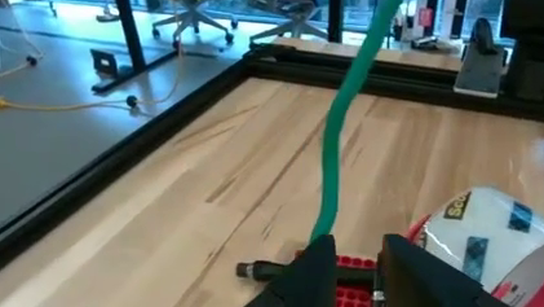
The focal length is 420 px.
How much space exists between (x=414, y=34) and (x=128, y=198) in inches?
122.31

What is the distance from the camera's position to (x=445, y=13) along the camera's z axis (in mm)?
2894

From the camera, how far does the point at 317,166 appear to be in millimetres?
412

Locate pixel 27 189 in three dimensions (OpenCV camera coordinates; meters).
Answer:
(-1.026, 0.156, 1.845)

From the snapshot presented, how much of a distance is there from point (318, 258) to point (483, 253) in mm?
142

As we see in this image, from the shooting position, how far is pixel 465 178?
1.241 ft

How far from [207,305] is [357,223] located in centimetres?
13.5

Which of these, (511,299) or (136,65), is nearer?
(511,299)

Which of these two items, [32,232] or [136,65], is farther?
[136,65]

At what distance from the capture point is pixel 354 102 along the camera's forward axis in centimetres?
52.6

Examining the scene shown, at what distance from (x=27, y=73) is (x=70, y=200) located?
10.051ft

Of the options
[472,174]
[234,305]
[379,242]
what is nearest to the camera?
[234,305]

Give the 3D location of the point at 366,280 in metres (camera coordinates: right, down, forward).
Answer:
(0.060, 0.080, 0.256)

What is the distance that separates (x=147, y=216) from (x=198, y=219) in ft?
0.14

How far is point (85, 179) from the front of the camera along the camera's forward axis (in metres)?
0.39

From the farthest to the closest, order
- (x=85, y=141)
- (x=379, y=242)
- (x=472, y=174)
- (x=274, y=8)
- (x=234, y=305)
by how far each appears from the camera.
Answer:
(x=274, y=8), (x=85, y=141), (x=472, y=174), (x=379, y=242), (x=234, y=305)

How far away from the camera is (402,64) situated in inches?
22.74

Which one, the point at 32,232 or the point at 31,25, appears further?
the point at 31,25

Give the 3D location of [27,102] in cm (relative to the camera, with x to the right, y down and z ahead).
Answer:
(-142.2, -28.9, 259.2)

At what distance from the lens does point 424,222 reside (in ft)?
0.72

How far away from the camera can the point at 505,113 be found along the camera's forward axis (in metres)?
0.47

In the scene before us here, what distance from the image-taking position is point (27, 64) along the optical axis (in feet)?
10.41

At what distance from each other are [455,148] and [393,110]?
102 mm
